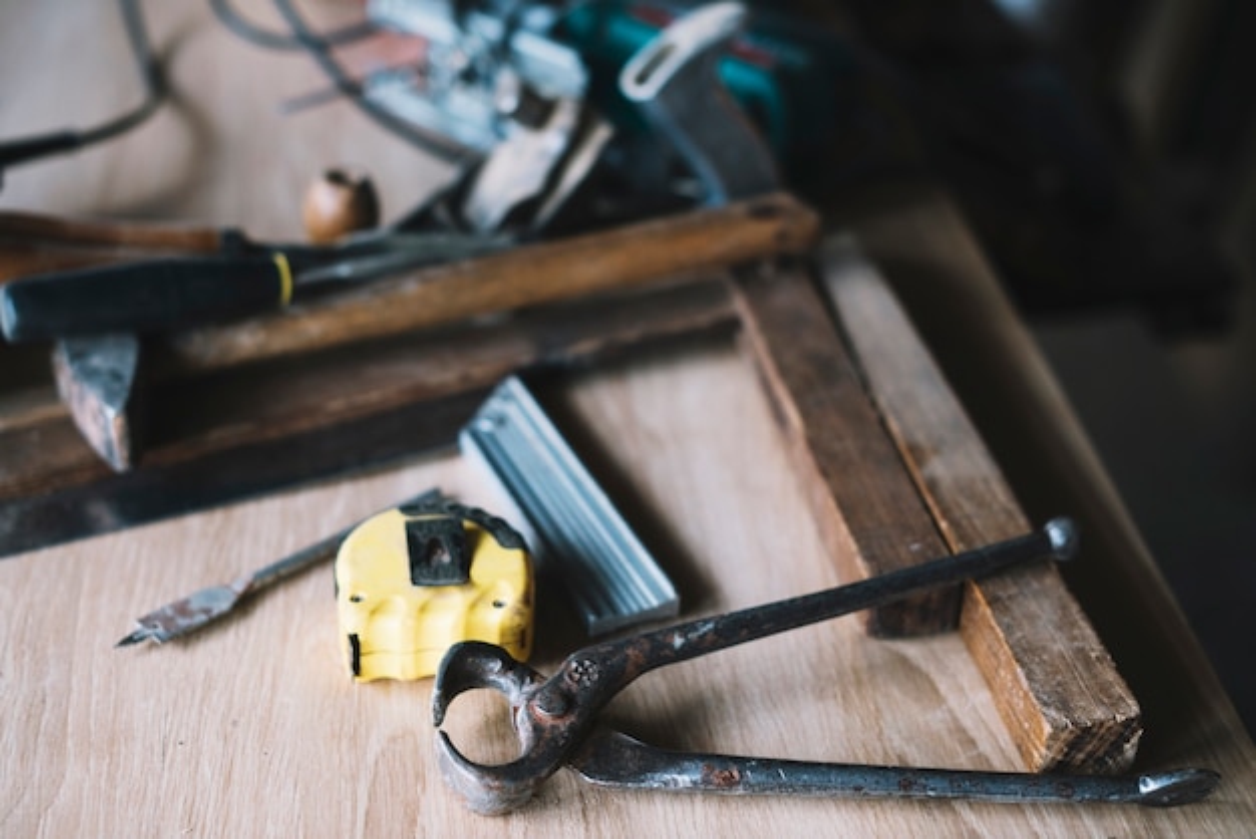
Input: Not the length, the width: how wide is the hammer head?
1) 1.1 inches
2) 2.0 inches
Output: 1
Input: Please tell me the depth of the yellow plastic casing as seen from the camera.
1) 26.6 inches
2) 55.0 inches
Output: 1
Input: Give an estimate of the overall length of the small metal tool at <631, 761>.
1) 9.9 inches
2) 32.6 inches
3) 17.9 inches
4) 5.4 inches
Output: 1
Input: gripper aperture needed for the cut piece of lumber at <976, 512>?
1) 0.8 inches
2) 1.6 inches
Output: 2
